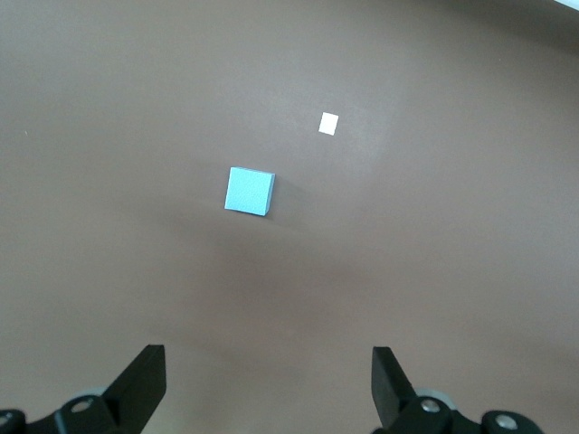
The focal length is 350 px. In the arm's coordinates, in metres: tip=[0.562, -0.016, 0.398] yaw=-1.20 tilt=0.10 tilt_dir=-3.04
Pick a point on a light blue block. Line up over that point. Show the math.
Light blue block: pixel (249, 192)
Where the gripper would land: (292, 213)
Gap right in the image ≈ -0.059 m
Gap up in the image ≈ 0.041 m
Image right, in the arm's axes = (cos(yaw), sin(yaw)) = (cos(-1.20), sin(-1.20)) = (0.362, -0.932)
Image up, in the arm's axes = (-sin(yaw), cos(yaw)) = (0.932, 0.362)
Move = gap right · image right + gap up · image up = -0.059 · (0.362, -0.932) + 0.041 · (0.932, 0.362) = (0.017, 0.070) m
Goal = tip + move = (0.562, -0.016) + (0.017, 0.070) = (0.579, 0.054) m
Length of the move = √(0.017² + 0.070²) = 0.072 m
Lined up to begin with (within 0.02 m)? 0.072 ≥ 0.02, so no
